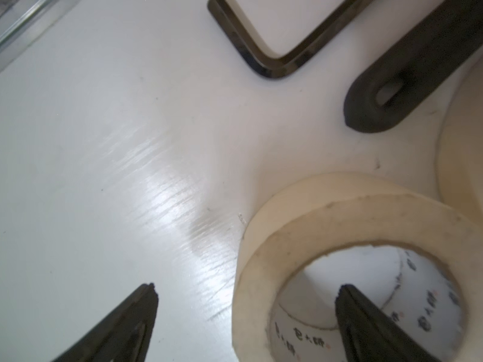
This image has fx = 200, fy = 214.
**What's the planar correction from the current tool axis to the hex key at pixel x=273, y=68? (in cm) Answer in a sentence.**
To center the hex key at pixel x=273, y=68 on the tool axis, the gripper moves 1.2 centimeters right and 8.9 centimeters up.

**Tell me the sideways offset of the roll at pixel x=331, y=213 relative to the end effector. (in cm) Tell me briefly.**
Looks like 3.1 centimeters right.

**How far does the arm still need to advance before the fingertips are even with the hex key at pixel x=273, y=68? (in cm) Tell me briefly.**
4.1 centimeters or so.

